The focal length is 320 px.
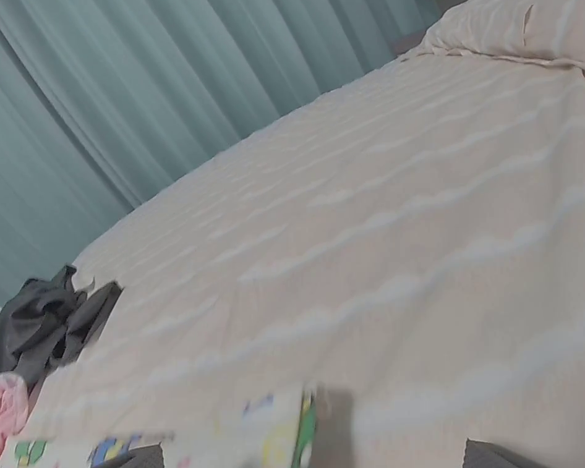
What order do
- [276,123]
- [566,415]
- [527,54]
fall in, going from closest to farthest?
[566,415]
[527,54]
[276,123]

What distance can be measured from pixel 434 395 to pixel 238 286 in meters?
0.193

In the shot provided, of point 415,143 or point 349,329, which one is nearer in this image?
point 349,329

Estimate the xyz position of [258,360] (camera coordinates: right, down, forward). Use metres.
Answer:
(-0.021, 0.077, 0.186)

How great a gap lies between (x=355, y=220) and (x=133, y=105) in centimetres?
144.3

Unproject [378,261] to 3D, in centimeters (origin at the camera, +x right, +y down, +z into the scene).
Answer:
(5.6, 1.7, 20.4)

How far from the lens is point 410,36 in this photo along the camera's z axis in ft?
4.127

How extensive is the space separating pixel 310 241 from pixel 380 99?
43.0 centimetres

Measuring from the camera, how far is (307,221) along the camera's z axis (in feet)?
1.004

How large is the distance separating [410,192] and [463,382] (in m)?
0.172

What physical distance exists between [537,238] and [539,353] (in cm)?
7.3

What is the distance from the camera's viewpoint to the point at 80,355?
35.9cm

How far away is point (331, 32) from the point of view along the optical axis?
1.229 m

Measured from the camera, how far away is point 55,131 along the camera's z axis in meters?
1.360

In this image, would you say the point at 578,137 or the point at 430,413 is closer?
the point at 430,413

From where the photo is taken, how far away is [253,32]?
48.09 inches

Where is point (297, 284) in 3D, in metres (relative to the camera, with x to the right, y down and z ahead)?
(0.003, 0.036, 0.230)

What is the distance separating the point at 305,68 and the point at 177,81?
0.536m

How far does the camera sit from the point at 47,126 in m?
1.345

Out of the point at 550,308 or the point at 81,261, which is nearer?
the point at 550,308

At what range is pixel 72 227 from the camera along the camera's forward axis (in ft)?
5.271

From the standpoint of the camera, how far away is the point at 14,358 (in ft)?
1.332

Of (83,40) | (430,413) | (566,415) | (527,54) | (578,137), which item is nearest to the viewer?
(566,415)
